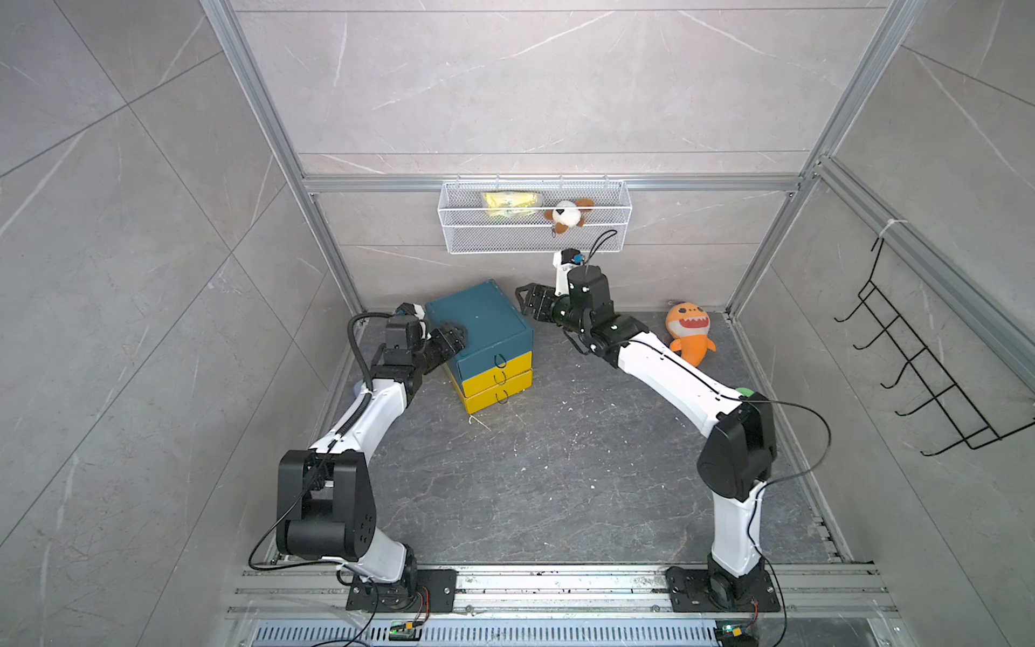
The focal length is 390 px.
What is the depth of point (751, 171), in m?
0.94
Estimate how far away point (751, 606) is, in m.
0.73
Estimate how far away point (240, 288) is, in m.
0.77
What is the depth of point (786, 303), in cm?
102.2
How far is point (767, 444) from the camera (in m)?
0.53
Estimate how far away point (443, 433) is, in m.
0.97
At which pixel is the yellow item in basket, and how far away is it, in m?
(497, 204), 0.855 m
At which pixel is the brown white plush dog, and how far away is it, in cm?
(565, 215), 87.2 cm
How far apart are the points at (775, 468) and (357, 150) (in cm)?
120.5
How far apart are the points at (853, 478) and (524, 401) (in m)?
0.73
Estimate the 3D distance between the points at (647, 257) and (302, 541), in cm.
101.7
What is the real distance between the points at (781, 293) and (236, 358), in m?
1.30
